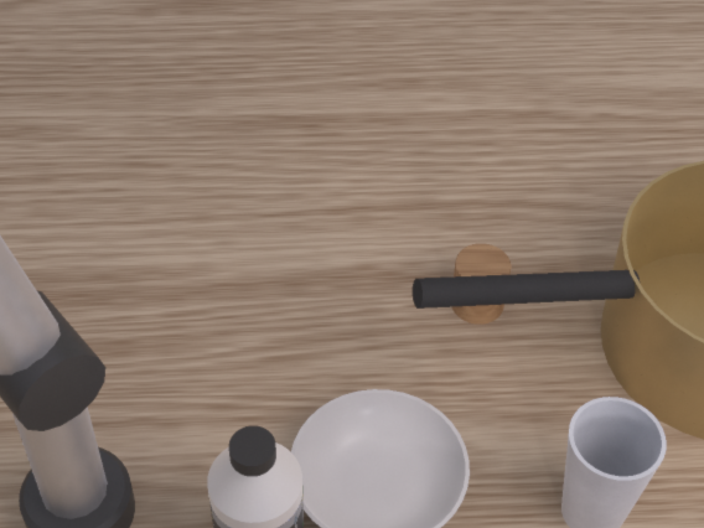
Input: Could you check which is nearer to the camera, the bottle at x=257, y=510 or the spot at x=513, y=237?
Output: bottle at x=257, y=510
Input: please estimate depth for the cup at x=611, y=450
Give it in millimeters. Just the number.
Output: 907
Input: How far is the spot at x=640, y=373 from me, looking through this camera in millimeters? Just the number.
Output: 966
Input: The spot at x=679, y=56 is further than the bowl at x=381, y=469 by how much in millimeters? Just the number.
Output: 314
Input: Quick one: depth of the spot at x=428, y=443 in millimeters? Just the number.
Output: 950
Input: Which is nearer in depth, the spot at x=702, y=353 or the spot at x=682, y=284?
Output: spot at x=702, y=353
